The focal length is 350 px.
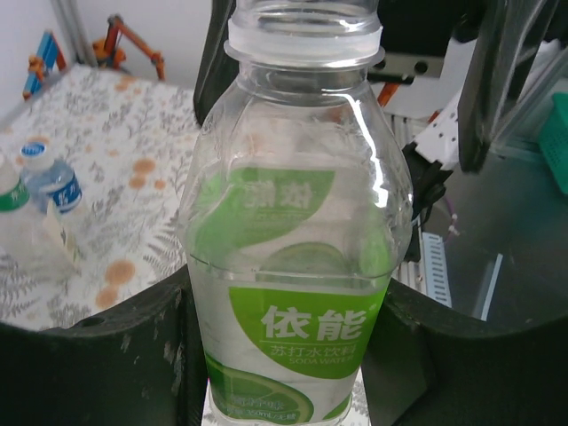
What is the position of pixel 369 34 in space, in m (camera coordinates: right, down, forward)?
(0.017, -0.035, 0.068)

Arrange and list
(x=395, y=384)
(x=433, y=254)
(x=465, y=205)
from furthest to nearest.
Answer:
(x=465, y=205), (x=433, y=254), (x=395, y=384)

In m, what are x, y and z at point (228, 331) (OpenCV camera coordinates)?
(-0.013, 0.030, 0.088)

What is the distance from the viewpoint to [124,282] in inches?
19.40

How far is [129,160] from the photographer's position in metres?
0.637

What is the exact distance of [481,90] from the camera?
0.332ft

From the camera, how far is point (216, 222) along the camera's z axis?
0.251ft

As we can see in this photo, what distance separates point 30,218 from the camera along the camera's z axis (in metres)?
0.389

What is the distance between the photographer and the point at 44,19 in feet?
2.426

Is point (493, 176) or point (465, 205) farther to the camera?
point (493, 176)

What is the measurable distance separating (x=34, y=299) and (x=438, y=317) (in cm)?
53.7

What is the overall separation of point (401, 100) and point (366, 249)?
0.818 metres

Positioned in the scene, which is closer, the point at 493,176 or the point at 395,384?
the point at 395,384

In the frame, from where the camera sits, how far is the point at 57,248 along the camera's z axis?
17.15 inches

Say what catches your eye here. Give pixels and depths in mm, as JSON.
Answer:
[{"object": "green-and-white label", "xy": [293, 328], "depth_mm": 85}, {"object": "whitish cap", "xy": [37, 153], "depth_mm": 412}, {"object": "blue-label bottle", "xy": [55, 185], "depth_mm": 437}]

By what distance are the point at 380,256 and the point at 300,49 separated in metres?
0.046

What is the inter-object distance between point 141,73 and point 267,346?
0.944 meters

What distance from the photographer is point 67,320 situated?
45.0 centimetres
